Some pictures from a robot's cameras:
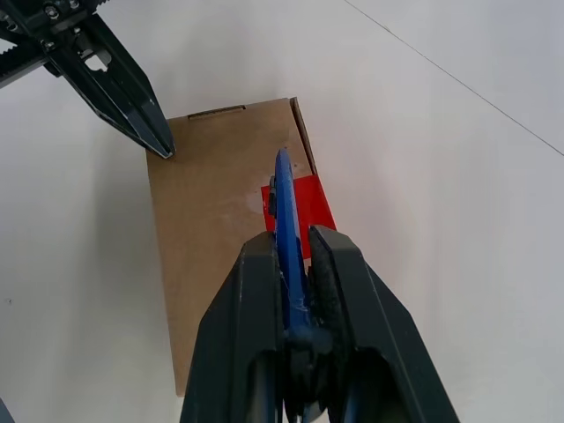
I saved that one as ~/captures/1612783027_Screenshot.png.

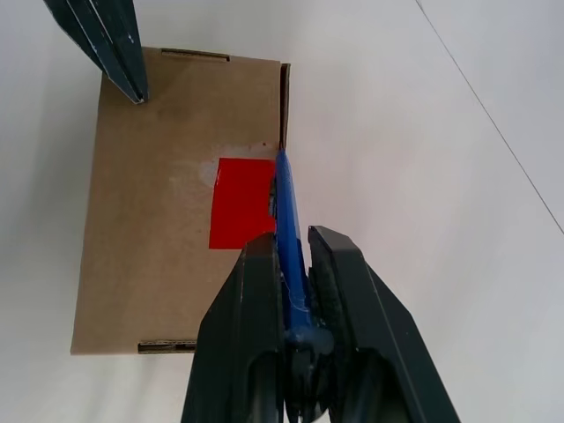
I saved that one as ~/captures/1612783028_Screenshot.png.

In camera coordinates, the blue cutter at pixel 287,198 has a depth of 10 cm.
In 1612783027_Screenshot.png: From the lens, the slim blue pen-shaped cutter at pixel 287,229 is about 9 cm away.
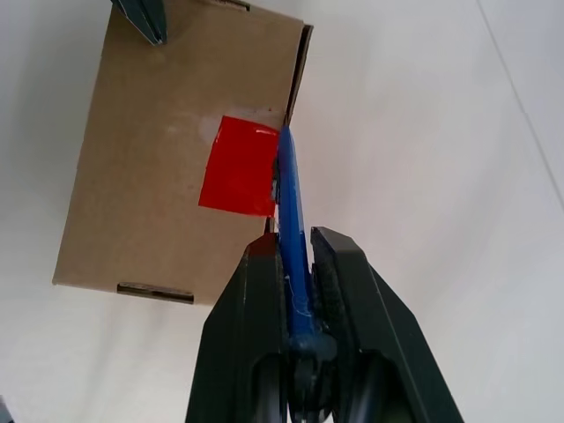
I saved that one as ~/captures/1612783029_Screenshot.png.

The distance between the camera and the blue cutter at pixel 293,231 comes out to 9 cm.
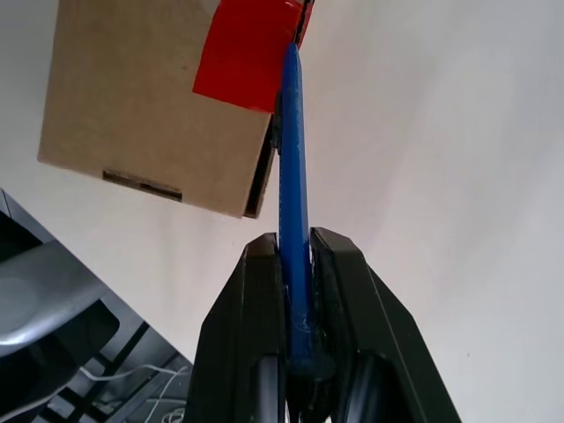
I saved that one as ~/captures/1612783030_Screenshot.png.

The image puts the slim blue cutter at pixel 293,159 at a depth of 9 cm.
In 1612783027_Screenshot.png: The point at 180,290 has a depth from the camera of 16 cm.
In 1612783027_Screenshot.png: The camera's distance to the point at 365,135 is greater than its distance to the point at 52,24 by 11 cm.
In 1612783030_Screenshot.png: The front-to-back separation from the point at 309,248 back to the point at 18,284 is 27 cm.
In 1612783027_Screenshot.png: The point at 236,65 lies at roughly 29 cm from the camera.
